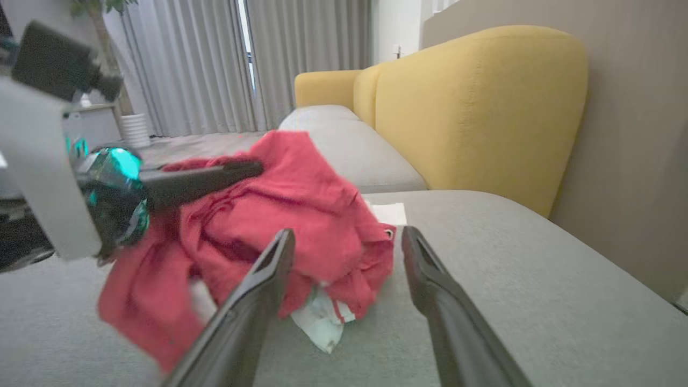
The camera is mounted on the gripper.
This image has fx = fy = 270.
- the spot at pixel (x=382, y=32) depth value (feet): 8.6
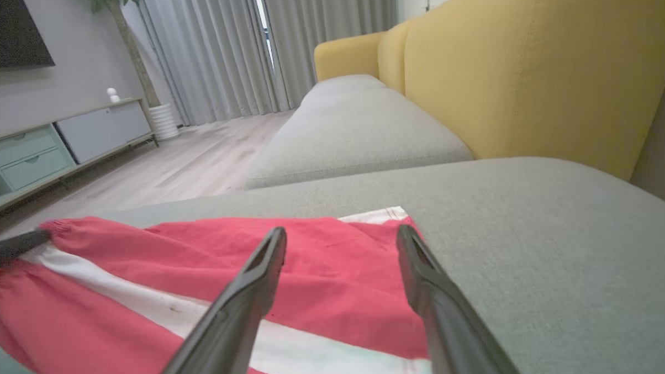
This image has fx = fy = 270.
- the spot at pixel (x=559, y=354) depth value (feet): 0.5
